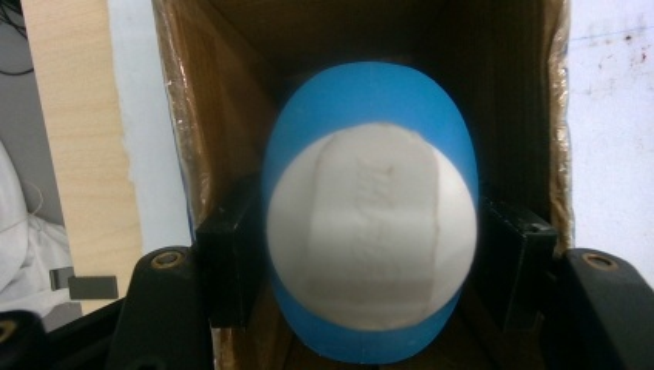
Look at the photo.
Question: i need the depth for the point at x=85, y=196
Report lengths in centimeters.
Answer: About 29.5 centimeters

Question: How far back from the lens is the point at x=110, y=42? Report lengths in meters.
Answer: About 0.272 meters

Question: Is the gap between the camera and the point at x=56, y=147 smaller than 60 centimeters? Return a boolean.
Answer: True

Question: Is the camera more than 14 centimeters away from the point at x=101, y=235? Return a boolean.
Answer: True

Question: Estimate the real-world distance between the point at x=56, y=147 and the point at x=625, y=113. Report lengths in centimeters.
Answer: About 45.1 centimeters

